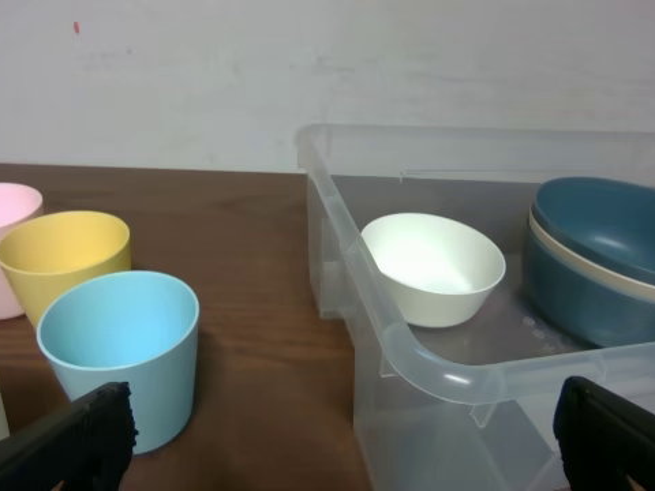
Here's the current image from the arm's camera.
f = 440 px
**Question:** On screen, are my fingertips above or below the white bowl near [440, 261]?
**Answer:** Below.

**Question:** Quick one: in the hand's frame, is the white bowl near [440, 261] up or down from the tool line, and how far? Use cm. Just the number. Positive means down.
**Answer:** 12.1

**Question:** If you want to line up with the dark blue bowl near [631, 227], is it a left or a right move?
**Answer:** right

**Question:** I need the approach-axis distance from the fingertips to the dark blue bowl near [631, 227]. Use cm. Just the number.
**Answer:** 31.5

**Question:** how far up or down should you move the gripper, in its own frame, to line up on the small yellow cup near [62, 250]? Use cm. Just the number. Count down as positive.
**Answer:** 6.8

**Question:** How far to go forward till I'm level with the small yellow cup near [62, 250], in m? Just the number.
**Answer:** 0.209

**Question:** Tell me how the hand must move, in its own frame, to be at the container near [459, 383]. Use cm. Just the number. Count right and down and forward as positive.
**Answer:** [4.3, 3.6, 4.4]

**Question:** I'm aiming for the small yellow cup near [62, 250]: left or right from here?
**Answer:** left

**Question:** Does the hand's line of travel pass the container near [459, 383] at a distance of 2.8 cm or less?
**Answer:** No.

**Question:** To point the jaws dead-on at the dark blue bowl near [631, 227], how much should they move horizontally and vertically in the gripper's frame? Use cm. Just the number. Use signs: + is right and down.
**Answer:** [28.2, 9.6]

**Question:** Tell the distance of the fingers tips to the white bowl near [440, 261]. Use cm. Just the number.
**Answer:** 33.1

